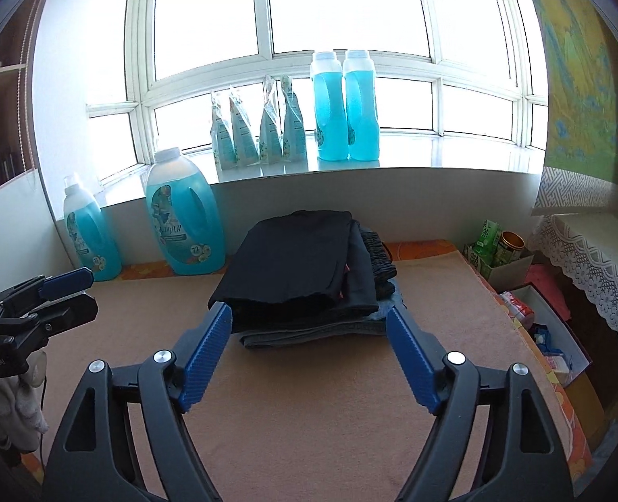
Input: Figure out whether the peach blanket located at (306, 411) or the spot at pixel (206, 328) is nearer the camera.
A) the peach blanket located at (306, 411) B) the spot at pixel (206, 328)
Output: B
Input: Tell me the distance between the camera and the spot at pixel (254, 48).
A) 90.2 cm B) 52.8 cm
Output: A
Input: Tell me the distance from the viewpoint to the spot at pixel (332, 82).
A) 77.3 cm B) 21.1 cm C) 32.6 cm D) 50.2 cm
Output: D
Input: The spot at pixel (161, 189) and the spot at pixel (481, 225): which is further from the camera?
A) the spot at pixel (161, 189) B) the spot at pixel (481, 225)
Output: B
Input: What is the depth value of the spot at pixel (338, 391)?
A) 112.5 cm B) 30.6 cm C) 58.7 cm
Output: B
